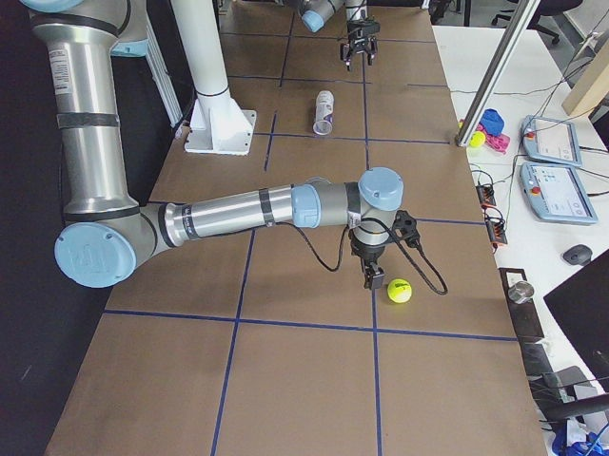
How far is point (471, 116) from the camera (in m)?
1.331
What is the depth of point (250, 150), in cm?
141.8
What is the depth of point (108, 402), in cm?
90.0
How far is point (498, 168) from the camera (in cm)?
151.0
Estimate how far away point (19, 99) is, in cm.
75.9
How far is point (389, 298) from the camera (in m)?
1.058
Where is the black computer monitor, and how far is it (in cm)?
(579, 305), 89.1 cm
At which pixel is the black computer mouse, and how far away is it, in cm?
(579, 255), 122.6 cm
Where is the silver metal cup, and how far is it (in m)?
(521, 292), 1.082 m
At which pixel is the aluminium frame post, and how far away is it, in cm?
(491, 85), 120.0 cm
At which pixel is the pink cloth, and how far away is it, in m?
(501, 142), 1.579 m
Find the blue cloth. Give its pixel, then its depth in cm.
(492, 122), 164.8 cm
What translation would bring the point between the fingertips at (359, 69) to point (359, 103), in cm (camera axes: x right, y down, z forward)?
3.7, 5.0, 23.5
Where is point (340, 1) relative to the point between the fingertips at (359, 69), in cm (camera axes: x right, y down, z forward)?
-8.5, -20.7, -9.8
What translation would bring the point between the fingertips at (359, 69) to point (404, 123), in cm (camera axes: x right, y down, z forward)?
22.1, 17.1, 14.6
